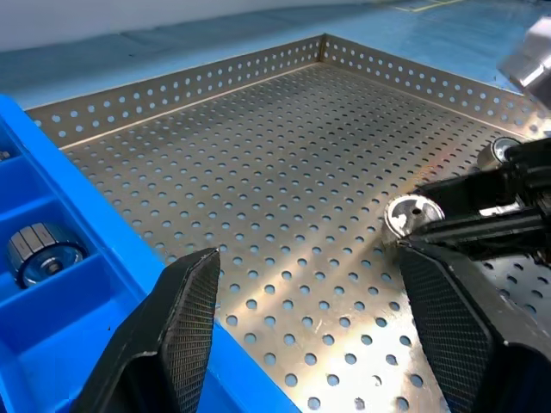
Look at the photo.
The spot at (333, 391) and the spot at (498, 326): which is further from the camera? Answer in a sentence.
The spot at (333, 391) is the more distant one.
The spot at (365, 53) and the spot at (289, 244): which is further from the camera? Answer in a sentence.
The spot at (365, 53) is the more distant one.
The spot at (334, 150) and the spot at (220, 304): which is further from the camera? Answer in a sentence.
The spot at (334, 150) is the more distant one.
